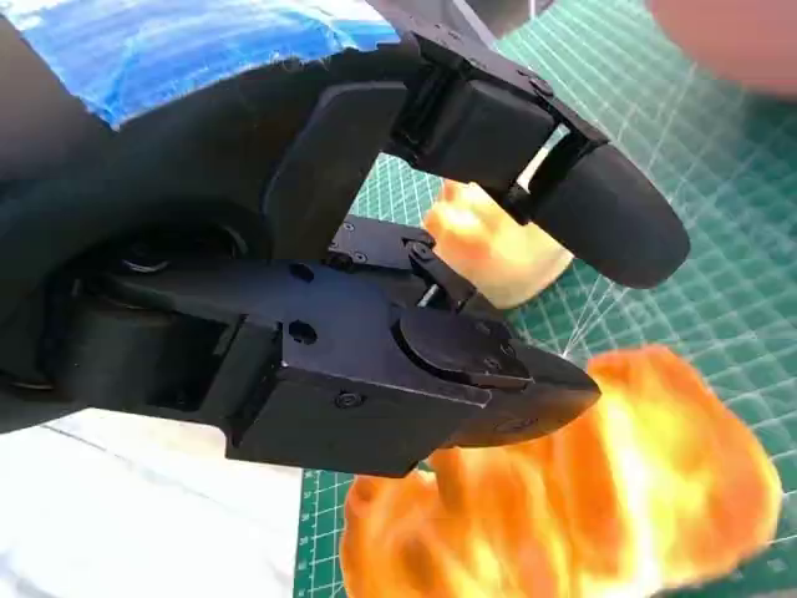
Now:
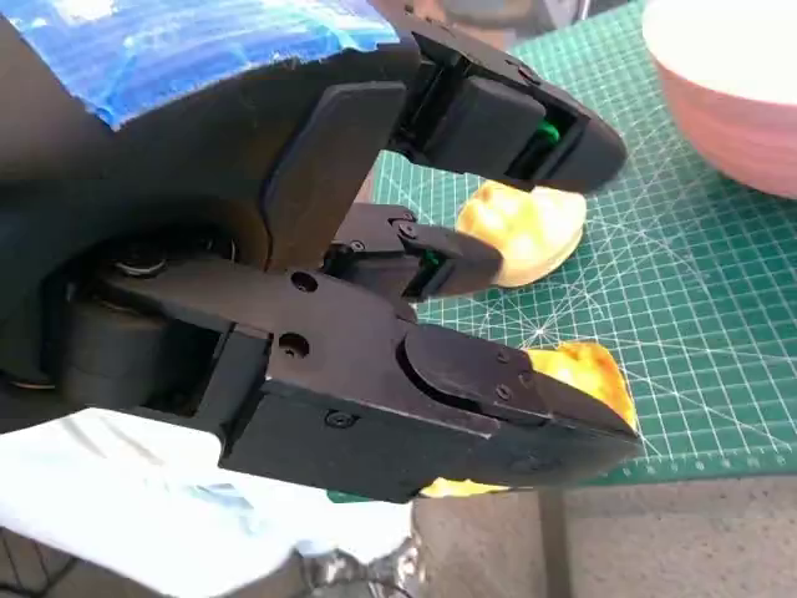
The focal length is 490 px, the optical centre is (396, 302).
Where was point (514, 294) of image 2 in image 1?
[517, 315]
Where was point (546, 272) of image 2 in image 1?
[552, 276]
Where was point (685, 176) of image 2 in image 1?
[705, 123]
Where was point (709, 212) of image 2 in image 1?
[755, 153]
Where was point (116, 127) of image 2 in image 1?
on the gripper
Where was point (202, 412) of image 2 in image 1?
on the gripper
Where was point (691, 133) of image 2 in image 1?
[707, 44]
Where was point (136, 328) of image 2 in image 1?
on the gripper
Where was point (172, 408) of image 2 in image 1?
on the gripper
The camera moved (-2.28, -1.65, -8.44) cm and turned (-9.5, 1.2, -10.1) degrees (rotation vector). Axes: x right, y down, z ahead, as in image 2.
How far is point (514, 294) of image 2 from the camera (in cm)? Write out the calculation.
Same point in image 1: (517, 315)
Lens distortion: small
With the camera's turn undone = (517, 315) rotated by (9.5, -1.2, 10.1) degrees = (510, 254)
Disparity in y = 254 - 294 = -40 px
Pixels from centre = 254 - 302 = -48 px
Depth = (focal length · move down - pixels from centre · move ahead) / disparity = (490 · (-1.65) - (-48) · (-8.44)) / (-40) = (-808.5 - 405.12) / (-40) = -1213.62 / (-40) = 30.3 cm
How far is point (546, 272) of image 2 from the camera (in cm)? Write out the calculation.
Same point in image 1: (552, 276)
Lens distortion: small
With the camera's turn undone = (552, 276) rotated by (9.5, -1.2, 10.1) degrees = (553, 221)
Disparity in y = 221 - 272 = -51 px
Pixels from centre = 221 - 302 = -81 px
Depth = (focal length · move down - pixels from centre · move ahead) / disparity = (490 · (-1.65) - (-81) · (-8.44)) / (-51) = (-808.5 - 683.64) / (-51) = -1492.14 / (-51) = 29.3 cm
